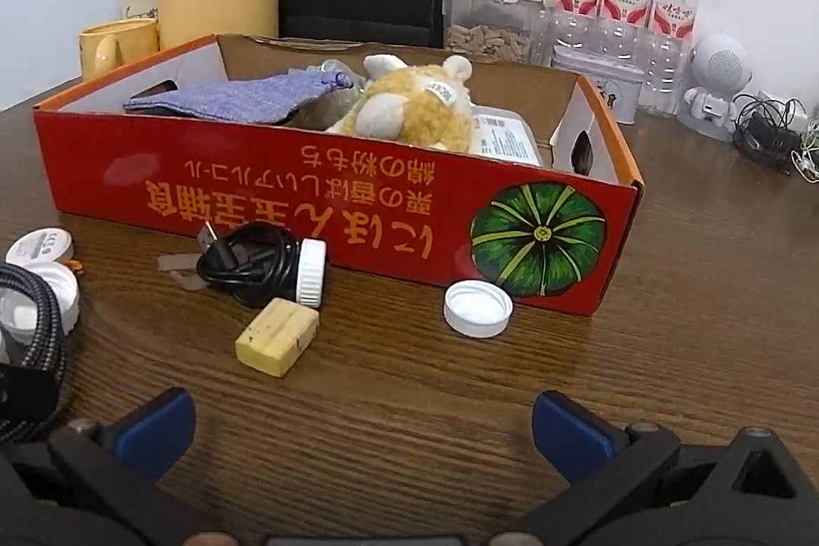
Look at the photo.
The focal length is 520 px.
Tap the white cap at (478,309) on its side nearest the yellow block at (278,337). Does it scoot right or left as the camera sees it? Right
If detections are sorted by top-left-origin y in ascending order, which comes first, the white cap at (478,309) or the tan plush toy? The tan plush toy
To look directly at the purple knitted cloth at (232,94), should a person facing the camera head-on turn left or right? Right
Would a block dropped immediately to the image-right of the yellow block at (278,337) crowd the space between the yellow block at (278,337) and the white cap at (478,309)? Yes
